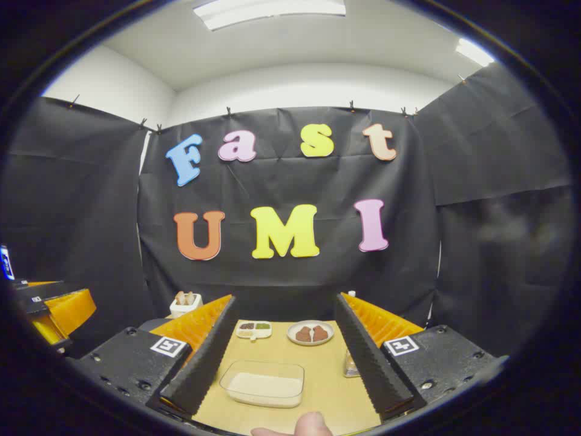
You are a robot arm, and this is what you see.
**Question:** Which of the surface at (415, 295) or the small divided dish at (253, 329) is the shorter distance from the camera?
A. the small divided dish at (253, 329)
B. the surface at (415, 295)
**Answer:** A. the small divided dish at (253, 329)

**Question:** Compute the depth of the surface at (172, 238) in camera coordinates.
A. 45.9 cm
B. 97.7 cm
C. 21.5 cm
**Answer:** B. 97.7 cm

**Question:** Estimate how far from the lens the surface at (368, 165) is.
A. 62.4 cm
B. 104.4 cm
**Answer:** B. 104.4 cm

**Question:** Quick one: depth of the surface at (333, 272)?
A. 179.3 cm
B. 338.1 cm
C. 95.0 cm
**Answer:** C. 95.0 cm

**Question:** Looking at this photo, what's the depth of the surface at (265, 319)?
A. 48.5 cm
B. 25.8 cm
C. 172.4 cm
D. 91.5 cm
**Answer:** D. 91.5 cm

